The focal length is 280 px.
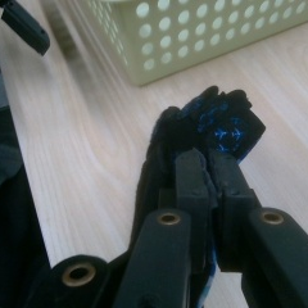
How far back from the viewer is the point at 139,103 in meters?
0.231

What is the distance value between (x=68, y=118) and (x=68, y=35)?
10.2 centimetres

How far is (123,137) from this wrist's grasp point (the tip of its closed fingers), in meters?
0.114

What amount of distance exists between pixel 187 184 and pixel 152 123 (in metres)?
0.143

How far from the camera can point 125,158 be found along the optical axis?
0.680ft

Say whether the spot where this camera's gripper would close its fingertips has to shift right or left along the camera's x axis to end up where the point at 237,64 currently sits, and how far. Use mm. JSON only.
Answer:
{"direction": "right", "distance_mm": 57}

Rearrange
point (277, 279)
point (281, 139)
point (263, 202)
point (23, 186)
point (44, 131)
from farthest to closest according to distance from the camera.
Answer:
1. point (23, 186)
2. point (44, 131)
3. point (281, 139)
4. point (263, 202)
5. point (277, 279)

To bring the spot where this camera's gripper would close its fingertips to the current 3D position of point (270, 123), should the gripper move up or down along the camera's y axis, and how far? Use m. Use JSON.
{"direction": "up", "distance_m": 0.030}

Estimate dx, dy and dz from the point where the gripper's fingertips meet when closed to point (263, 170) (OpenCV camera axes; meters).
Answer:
(0.060, 0.005, 0.081)

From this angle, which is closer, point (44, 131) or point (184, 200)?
point (184, 200)

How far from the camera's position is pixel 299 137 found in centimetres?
20.2

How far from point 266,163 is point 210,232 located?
133 mm

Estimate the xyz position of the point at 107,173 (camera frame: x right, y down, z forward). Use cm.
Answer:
(-3.3, 1.4, 20.3)

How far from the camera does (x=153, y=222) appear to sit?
67mm

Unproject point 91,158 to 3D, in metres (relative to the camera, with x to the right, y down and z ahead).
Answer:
(-0.045, 0.003, 0.210)

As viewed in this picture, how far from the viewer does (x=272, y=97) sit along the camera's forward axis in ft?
0.731

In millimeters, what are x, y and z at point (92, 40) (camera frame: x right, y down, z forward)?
(-58, -109, 273)

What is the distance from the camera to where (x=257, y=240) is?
0.202 ft

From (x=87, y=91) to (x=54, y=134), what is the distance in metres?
0.047

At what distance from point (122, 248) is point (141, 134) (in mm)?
85

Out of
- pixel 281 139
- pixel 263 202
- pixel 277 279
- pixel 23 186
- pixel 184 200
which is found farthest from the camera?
pixel 23 186

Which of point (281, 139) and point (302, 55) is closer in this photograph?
point (281, 139)

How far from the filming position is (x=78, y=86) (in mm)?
246

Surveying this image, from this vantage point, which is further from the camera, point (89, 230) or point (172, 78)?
point (172, 78)

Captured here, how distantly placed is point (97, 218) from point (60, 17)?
8.67 inches

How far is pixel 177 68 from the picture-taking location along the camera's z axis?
0.237 meters

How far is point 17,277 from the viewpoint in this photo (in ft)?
0.901
